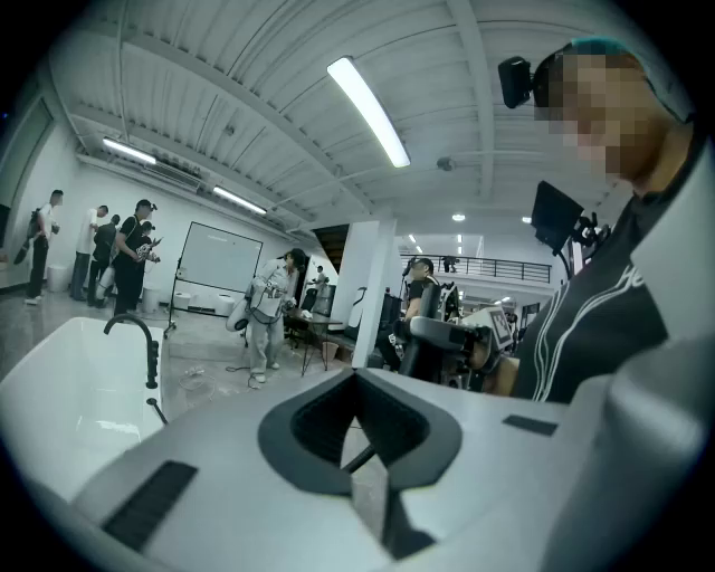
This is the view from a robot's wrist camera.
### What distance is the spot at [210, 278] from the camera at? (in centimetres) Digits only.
202.9

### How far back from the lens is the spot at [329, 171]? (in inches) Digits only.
76.0

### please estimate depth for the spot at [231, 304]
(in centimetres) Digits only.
338.2

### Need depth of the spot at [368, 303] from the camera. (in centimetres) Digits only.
253.9

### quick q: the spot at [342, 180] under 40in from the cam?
no

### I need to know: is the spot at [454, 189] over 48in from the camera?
yes

